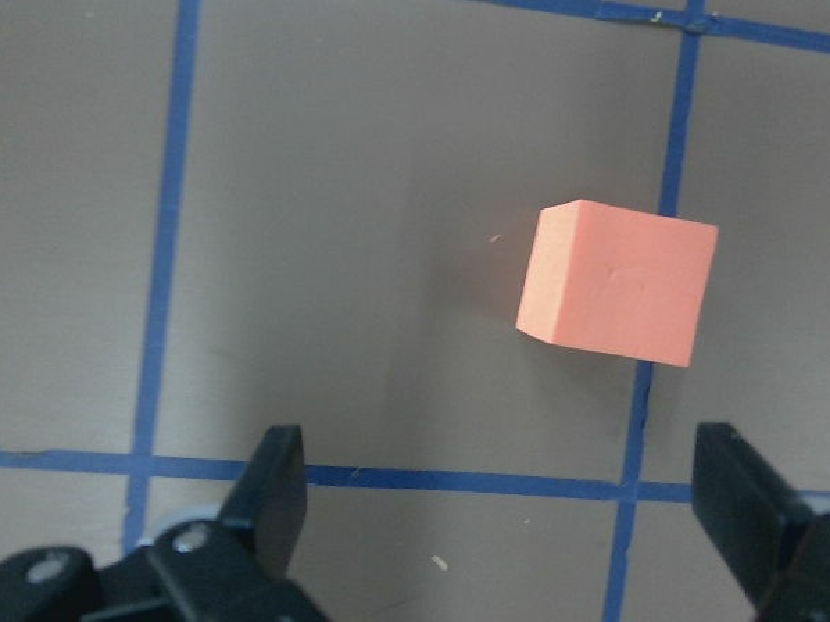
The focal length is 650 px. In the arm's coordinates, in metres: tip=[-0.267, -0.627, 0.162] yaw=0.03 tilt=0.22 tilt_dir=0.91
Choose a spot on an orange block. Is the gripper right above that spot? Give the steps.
Orange block: at (615, 281)
Spot straight below the gripper: (434, 354)
Error right in the picture ≈ 0.069 m
Error up in the picture ≈ 0.037 m
Picture right, in the arm's axes = (cos(yaw), sin(yaw)) = (cos(0.03), sin(0.03)) = (1.000, 0.030)
Picture up, in the arm's axes = (-sin(yaw), cos(yaw)) = (-0.030, 1.000)
Move = error right × picture right + error up × picture up = 0.069 × (1.000, 0.030) + 0.037 × (-0.030, 1.000) = (0.068, 0.039) m
Target = tip + move = (-0.267, -0.627) + (0.068, 0.039) = (-0.199, -0.588) m
Length of the move = √(0.068² + 0.039²) = 0.078 m
Lined up (within 0.02 m)? 0.078 ≥ 0.02, so no
